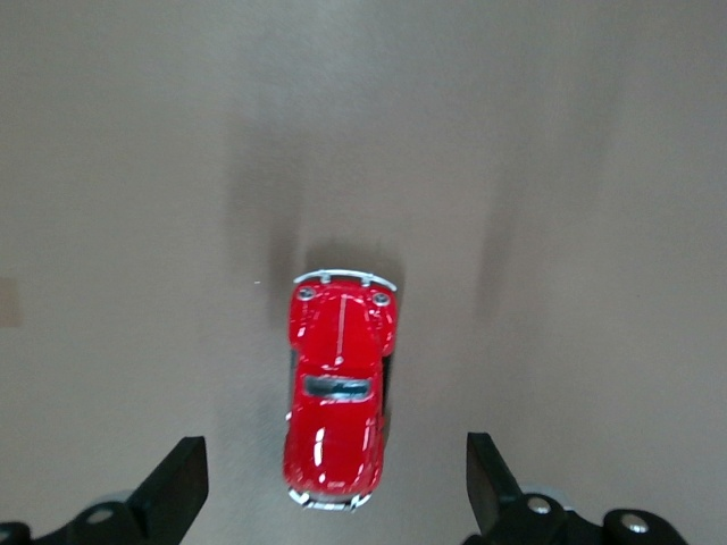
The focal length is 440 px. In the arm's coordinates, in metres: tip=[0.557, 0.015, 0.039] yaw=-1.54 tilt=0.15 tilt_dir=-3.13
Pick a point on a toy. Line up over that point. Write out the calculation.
Toy: at (336, 386)
Where the gripper would land: (341, 420)
Error right in the picture ≈ -0.002 m
Error up in the picture ≈ 0.014 m
Picture right, in the arm's axes = (cos(yaw), sin(yaw)) = (cos(-1.54), sin(-1.54)) = (0.031, -1.000)
Picture up, in the arm's axes = (-sin(yaw), cos(yaw)) = (1.000, 0.031)
Move = error right × picture right + error up × picture up = -0.002 × (0.031, -1.000) + 0.014 × (1.000, 0.031) = (0.014, 0.002) m
Target = tip + move = (0.557, 0.015) + (0.014, 0.002) = (0.571, 0.017) m
Distance to move = √(0.014² + 0.002²) = 0.014 m
Already lined up (within 0.02 m)? 0.014 < 0.02, so yes
